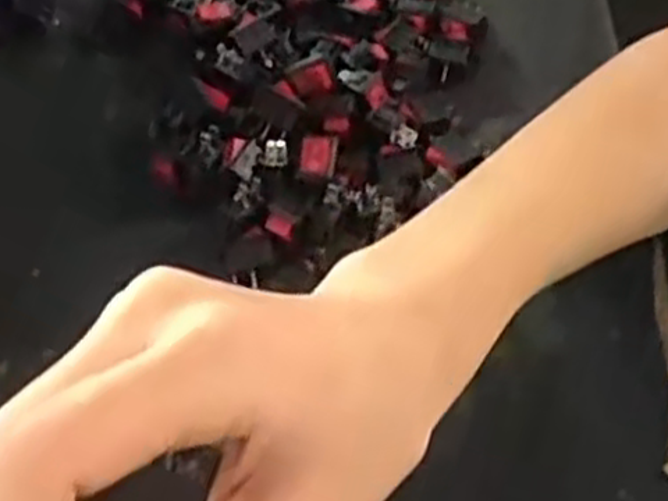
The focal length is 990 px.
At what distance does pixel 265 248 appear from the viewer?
1.237 feet

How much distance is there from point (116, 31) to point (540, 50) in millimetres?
198

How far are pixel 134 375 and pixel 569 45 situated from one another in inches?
12.37

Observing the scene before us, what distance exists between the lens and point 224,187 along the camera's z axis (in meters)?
0.392

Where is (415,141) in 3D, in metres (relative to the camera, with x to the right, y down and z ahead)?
(0.033, -0.044, 0.395)

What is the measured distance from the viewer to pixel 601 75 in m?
0.347

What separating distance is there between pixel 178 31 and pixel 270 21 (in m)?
0.041

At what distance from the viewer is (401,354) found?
237mm

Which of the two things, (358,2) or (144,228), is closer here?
(144,228)

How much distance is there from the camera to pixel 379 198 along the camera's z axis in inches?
14.88

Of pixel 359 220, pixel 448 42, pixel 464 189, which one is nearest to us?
pixel 464 189

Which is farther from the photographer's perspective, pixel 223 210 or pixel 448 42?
pixel 448 42

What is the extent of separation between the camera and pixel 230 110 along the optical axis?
1.337 ft

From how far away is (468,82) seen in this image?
42.0cm

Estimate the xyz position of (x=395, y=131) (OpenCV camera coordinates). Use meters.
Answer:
(0.025, -0.048, 0.397)

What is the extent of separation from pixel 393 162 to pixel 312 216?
0.041 metres

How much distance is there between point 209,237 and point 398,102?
0.315 ft

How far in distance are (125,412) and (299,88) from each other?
0.830 ft

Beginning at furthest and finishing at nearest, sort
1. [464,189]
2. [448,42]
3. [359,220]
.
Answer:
[448,42]
[359,220]
[464,189]

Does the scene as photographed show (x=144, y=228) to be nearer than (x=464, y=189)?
No

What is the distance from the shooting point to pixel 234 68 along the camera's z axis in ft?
1.361

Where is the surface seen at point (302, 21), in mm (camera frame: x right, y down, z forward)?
(-14, -104, 443)

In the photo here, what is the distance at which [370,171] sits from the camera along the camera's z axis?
0.390 metres
